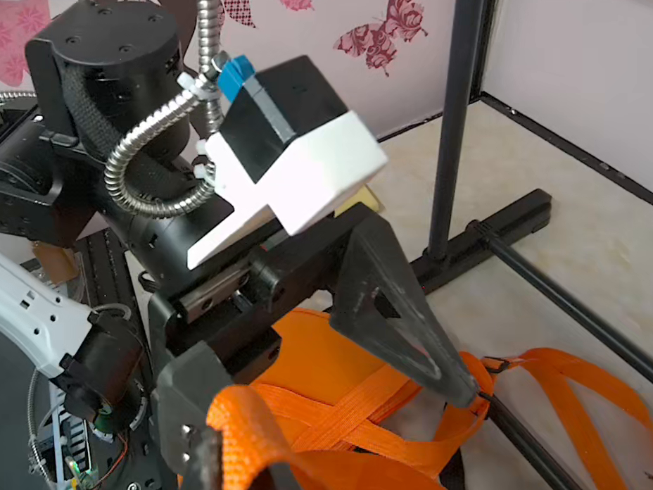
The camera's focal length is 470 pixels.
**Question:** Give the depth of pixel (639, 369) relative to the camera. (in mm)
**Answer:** 607 millimeters

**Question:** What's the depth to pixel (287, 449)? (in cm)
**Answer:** 7.9 centimeters

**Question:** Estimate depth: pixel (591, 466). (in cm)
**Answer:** 54.3 centimeters

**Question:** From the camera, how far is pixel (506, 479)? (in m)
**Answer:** 0.539 meters

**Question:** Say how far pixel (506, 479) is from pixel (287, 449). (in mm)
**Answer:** 522 millimeters

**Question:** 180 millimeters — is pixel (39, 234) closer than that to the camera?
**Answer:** no

